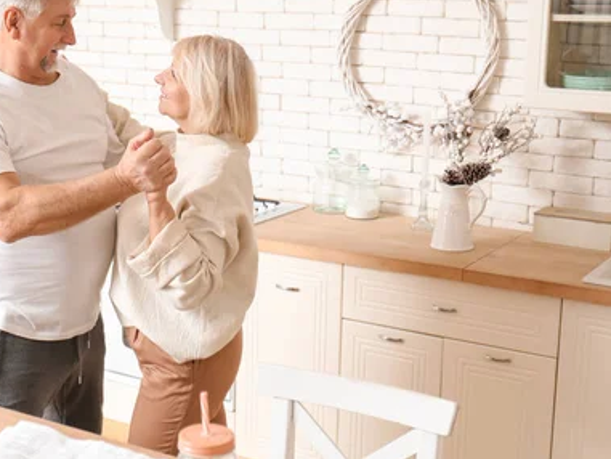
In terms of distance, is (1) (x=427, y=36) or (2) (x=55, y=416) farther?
(1) (x=427, y=36)

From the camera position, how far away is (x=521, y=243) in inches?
129

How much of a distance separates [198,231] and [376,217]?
143 cm

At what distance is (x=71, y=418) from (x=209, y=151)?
0.78 m

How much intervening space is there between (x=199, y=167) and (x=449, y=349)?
1.12 metres

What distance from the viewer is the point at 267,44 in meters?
3.76

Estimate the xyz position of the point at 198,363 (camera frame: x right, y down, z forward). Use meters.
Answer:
(-0.24, 0.30, 2.37)

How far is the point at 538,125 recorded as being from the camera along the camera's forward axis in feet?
11.1

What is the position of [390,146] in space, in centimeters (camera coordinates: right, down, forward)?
(29, -28, 360)

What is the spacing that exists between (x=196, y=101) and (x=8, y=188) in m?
0.45

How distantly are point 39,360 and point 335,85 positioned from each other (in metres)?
1.67

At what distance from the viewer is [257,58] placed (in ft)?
12.4

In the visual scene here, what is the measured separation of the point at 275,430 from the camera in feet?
6.52

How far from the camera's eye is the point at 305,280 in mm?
3236

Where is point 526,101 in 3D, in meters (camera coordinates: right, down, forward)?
(0.64, -0.37, 3.11)

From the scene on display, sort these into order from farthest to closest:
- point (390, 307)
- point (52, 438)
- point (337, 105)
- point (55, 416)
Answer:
point (337, 105) → point (390, 307) → point (55, 416) → point (52, 438)

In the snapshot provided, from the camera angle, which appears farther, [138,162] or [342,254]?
[342,254]

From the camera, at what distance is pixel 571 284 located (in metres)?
2.83

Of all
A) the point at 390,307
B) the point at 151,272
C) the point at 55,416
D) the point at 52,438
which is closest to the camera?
the point at 52,438

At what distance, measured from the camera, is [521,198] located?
345 cm

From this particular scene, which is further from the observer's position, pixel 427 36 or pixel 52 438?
pixel 427 36

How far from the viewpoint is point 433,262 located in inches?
119

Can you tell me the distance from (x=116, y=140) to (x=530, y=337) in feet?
4.08
